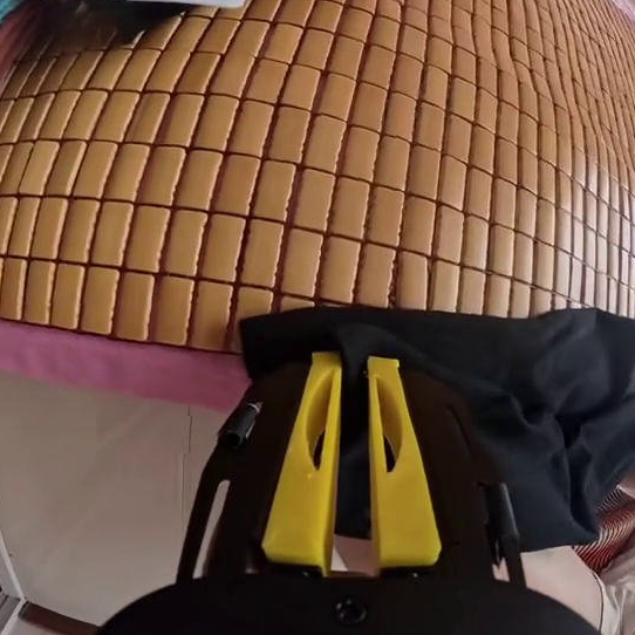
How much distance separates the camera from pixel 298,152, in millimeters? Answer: 213 millimeters.
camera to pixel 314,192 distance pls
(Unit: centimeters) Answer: 21.5 centimeters.
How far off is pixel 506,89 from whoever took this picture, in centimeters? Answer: 24.6 centimeters.
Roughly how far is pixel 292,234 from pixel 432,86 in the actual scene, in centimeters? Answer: 18.0 centimeters.
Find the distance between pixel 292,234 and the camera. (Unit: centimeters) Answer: 21.3 centimeters.
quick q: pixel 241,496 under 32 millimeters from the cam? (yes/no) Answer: No.
